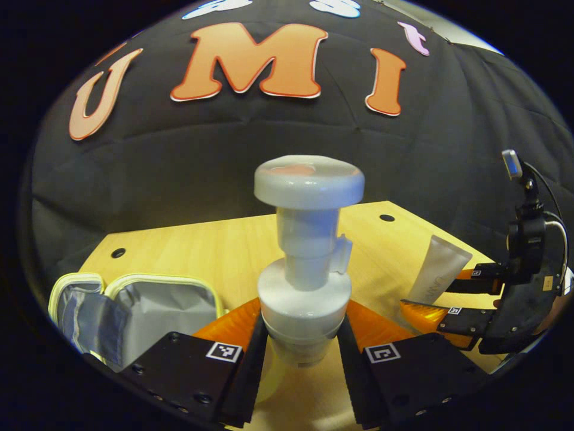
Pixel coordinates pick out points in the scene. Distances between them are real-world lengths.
- The spot at pixel [224, 85] to the spot at pixel [286, 146], how far?
- 27.1 cm.
- Find the distance between the spot at pixel [224, 85] and the camera.
- 36.5 cm.
- Find the distance between the spot at pixel [196, 339] and the camera.
- 6.7 cm.
